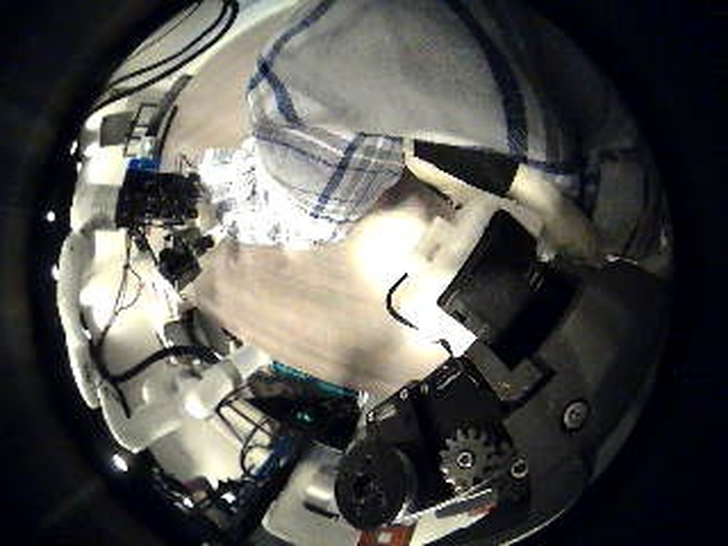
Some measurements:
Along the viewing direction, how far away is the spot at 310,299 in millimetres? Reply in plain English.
The spot at 310,299 sits 291 millimetres from the camera.
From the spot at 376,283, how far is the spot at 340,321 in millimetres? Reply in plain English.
The spot at 340,321 lies at a distance from the spot at 376,283 of about 97 millimetres.
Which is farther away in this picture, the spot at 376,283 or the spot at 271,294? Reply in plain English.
Depth comparison of the spot at 376,283 and the spot at 271,294: the farther is the spot at 271,294.
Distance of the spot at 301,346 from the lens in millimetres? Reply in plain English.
From the viewpoint of this photo, the spot at 301,346 is 330 millimetres away.
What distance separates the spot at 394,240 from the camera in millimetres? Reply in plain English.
The spot at 394,240 is at a depth of 225 millimetres.
